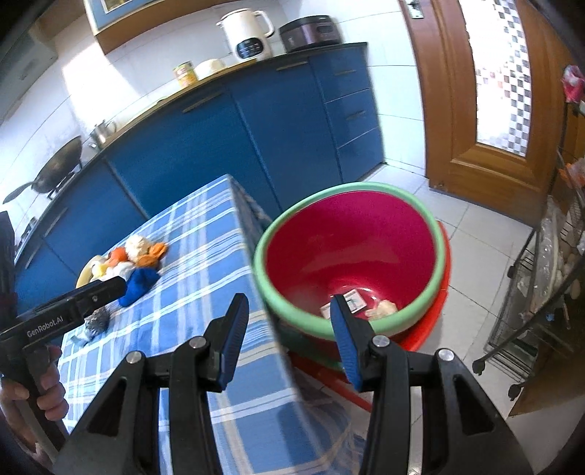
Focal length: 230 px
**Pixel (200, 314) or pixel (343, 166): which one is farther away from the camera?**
Pixel (343, 166)

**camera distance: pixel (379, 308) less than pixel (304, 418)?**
No

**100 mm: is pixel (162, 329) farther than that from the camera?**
Yes

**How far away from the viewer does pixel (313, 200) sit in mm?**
Around 360 mm

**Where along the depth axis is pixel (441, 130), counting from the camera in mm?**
Around 733 mm

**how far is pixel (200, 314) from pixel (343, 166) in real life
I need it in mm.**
Around 1039 mm

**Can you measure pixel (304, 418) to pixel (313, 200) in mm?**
Around 305 mm

